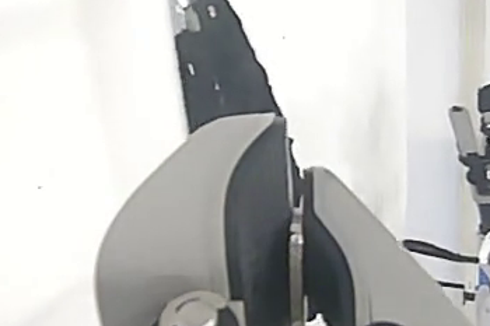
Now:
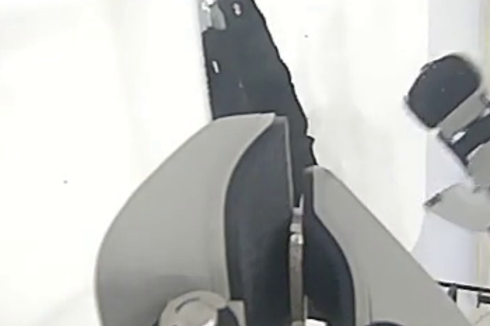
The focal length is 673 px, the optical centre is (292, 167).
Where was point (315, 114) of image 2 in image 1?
[294, 114]
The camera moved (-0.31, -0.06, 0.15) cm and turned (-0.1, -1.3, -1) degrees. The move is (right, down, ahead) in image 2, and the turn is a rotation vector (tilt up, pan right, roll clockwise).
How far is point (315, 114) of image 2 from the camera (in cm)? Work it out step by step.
In image 1: (294, 114)
Lens distortion: small
With the camera's turn undone = (294, 114) rotated by (0.1, 1.3, 1) degrees = (310, 113)
Parallax in x = 310 − 315 = -5 px, too small to triangulate
Depth by eye ≈ 52.5 cm
